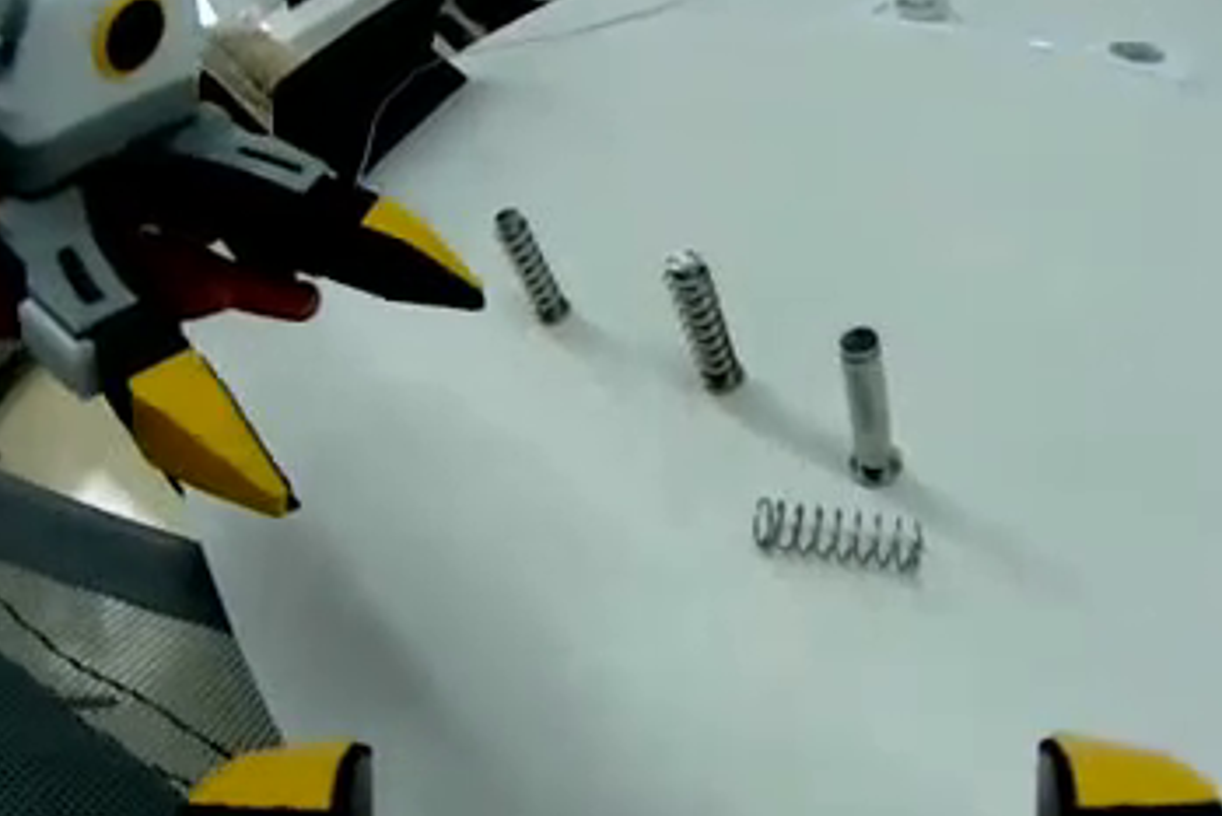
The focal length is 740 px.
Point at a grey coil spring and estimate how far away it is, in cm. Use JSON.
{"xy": [789, 527], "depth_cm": 23.0}
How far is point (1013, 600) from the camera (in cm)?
19.5
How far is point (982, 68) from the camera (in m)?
0.42
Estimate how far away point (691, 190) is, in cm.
39.1
